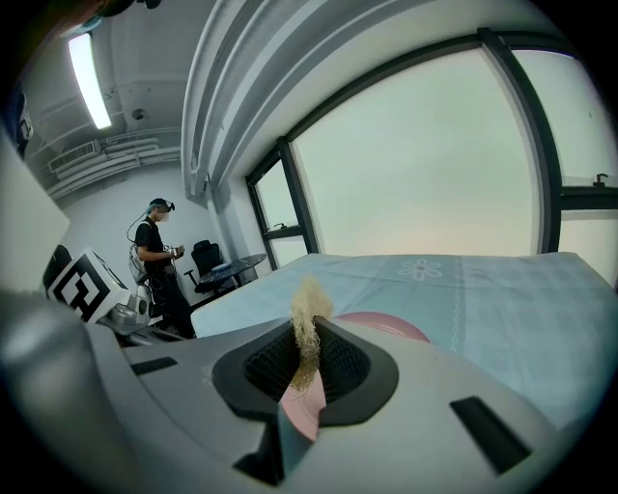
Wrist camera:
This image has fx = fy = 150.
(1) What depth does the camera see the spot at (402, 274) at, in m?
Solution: 0.444 meters
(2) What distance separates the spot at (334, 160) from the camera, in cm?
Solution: 101.0 centimeters
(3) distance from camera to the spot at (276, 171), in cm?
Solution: 148.6 centimeters
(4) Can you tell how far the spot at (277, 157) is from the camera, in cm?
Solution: 134.6 centimeters
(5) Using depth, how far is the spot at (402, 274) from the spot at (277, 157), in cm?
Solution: 148.2 centimeters
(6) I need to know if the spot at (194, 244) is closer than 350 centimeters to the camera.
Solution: yes
